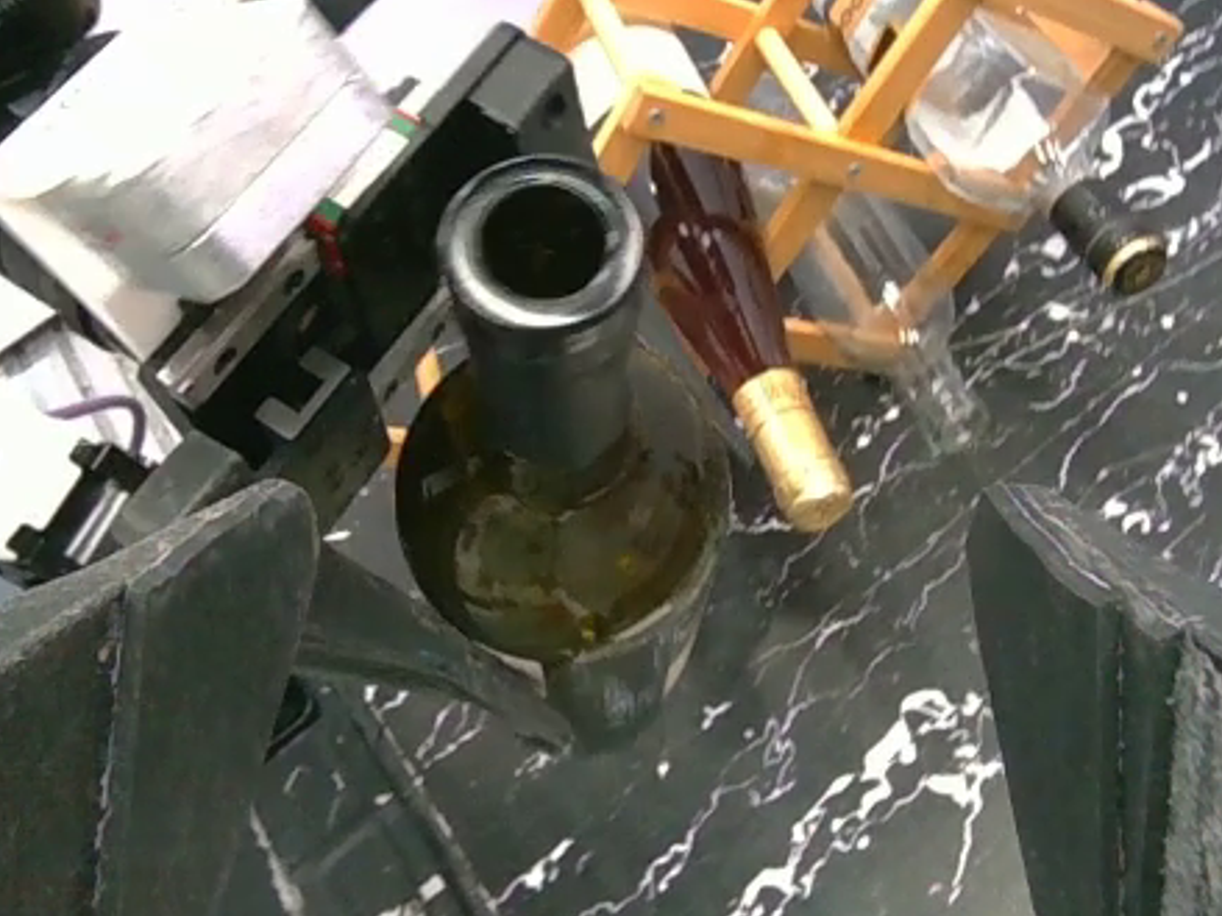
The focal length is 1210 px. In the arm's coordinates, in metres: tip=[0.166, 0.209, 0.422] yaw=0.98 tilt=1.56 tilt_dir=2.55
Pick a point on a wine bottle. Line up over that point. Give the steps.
Wine bottle: pixel (560, 480)
Spot straight below the gripper: below the image
Gap right in the image ≈ -0.032 m
Gap up in the image ≈ 0.045 m
Image right, in the arm's axes = (cos(yaw), sin(yaw)) = (cos(0.98), sin(0.98)) = (0.557, 0.830)
Image up, in the arm's axes = (-sin(yaw), cos(yaw)) = (-0.830, 0.557)
Move = gap right · image right + gap up · image up = -0.032 · (0.557, 0.830) + 0.045 · (-0.830, 0.557) = (-0.055, -0.001) m
Target = tip + move = (0.166, 0.209) + (-0.055, -0.001) = (0.111, 0.208) m
Distance to move = √((-0.055)² + (-0.001)²) = 0.055 m
Already lined up (within 0.02 m)? 0.055 ≥ 0.02, so no
